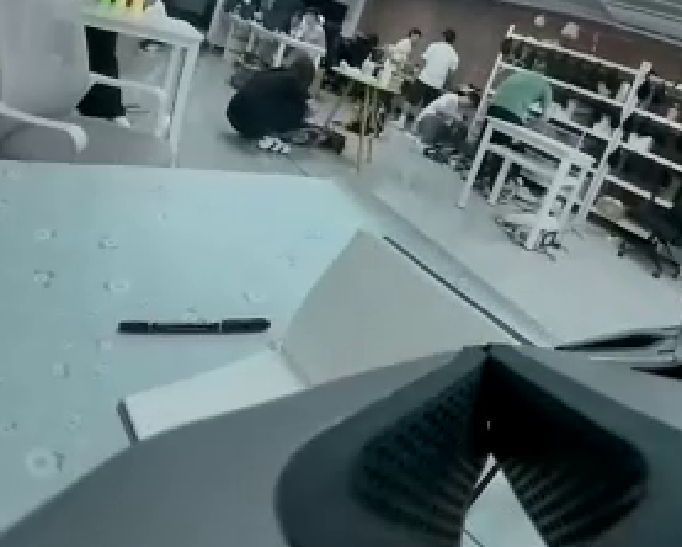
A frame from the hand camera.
### How much distance separates the camera from the spot at pixel (530, 87)?
A) 9 feet
B) 19 feet
C) 13 feet
D) 6 feet
A

### How much distance separates the camera from the spot at pixel (582, 284)?
A) 26 feet
B) 7 feet
C) 14 feet
B

### What's the depth of the spot at pixel (547, 1) in this frame?
A) 10 feet
B) 5 feet
C) 41 feet
D) 21 feet
A

